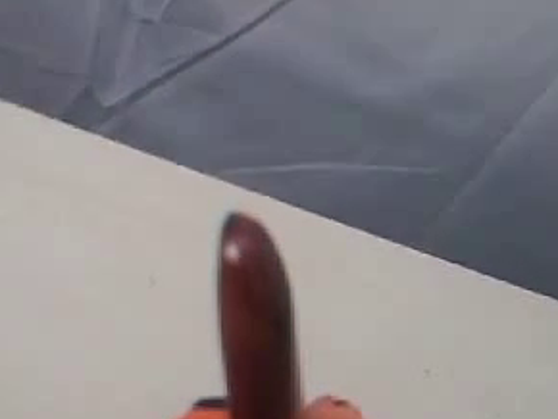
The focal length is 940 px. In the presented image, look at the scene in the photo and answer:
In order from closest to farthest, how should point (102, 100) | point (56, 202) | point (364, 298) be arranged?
point (56, 202) → point (364, 298) → point (102, 100)

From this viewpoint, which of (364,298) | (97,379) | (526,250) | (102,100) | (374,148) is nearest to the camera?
(97,379)

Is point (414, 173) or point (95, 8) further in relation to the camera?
point (414, 173)

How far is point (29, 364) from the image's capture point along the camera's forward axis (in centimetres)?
33.2

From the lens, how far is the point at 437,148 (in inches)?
24.82

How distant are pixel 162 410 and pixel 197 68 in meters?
0.276

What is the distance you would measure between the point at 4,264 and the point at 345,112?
298 mm

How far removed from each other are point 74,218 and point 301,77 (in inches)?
9.02

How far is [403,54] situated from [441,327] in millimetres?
183

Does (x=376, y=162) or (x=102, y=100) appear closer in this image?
(x=102, y=100)

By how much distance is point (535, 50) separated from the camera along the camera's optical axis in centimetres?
58.7

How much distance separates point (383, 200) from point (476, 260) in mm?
96

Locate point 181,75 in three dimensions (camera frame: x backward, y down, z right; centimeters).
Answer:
(-57.6, -8.1, -5.9)

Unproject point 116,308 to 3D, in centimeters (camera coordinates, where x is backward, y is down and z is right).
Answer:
(-37.3, 3.9, -6.4)

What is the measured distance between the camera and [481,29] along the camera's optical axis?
1.881 ft

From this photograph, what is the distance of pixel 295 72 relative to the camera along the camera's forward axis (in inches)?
22.90

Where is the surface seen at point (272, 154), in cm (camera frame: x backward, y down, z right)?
(-62.2, -3.6, -0.4)

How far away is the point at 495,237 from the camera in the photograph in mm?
689

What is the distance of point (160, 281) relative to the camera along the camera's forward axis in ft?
1.304

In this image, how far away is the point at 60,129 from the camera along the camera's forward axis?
43.5cm

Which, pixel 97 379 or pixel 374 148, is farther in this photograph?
pixel 374 148

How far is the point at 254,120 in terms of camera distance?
60.2 centimetres

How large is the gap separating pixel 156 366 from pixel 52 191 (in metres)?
0.092
